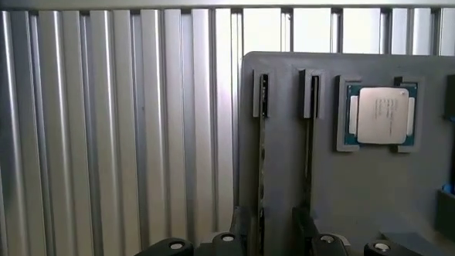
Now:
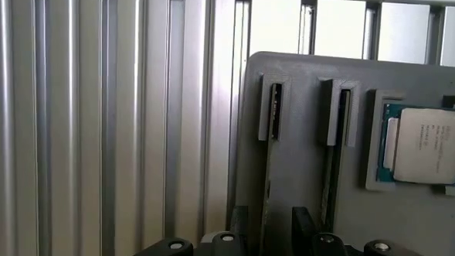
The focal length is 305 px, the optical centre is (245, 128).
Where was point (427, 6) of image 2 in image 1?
[378, 9]
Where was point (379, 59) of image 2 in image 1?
[344, 51]
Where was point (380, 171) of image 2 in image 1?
[347, 136]
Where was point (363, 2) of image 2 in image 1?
[328, 9]
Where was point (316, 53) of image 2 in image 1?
[294, 50]
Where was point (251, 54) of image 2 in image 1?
[244, 54]
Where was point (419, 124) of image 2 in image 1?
[374, 99]
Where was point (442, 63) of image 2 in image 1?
[393, 52]
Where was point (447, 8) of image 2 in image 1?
[394, 9]
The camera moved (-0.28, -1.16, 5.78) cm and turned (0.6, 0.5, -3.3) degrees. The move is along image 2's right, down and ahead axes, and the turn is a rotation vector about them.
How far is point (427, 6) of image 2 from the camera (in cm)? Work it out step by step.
Same point in image 1: (378, 9)
Lens distortion: small
Corrected for the turn = (378, 9) rotated by (-0.6, -0.5, 3.3) degrees = (381, 21)
Parallax in x = 381 - 427 = -46 px
Pixels from centre = 381 - 245 = 136 px
Depth = (focal length × move right - pixels from centre × move ahead) / parallax = (305 × (-0.28) - 136 × 5.78) / (-46) = (-85.4 - 786.08) / (-46) = -871.48 / (-46) = 18.9 cm
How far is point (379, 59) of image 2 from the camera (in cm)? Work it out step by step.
Same point in image 1: (344, 51)
Lens distortion: small
Corrected for the turn = (344, 51) rotated by (-0.6, -0.5, 3.3) degrees = (345, 60)
Parallax in x = 345 - 379 = -34 px
Pixels from centre = 345 - 245 = 100 px
Depth = (focal length × move right - pixels from centre × move ahead) / parallax = (305 × (-0.28) - 100 × 5.78) / (-34) = (-85.4 - 578) / (-34) = -663.4 / (-34) = 19.5 cm
